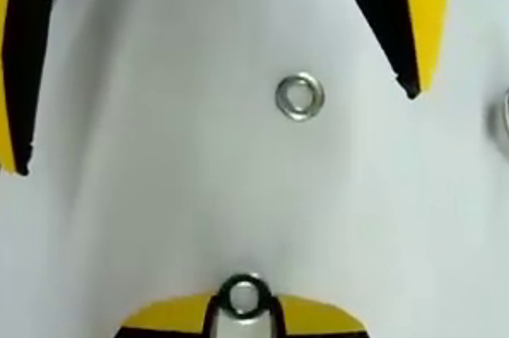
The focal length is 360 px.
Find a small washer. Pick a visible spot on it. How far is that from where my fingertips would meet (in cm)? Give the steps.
Where the fingertips would meet: at (241, 304), depth ~ 12.5 cm
Small washer: at (298, 96), depth ~ 14.2 cm
Ahead = object depth - fingertip depth = 14.2 - 12.5 = 1.7 cm
Right of the fingertips ~ 2.3 cm
Down from the fingertips ~ -7.9 cm
Distance = sqrt(ahead**2 + right**2 + down**2) = sqrt(1.7**2 + 2.3**2 + (-7.9)**2) = 8.4 cm
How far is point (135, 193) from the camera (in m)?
0.134
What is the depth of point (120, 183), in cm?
13.5
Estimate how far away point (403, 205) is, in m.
0.130
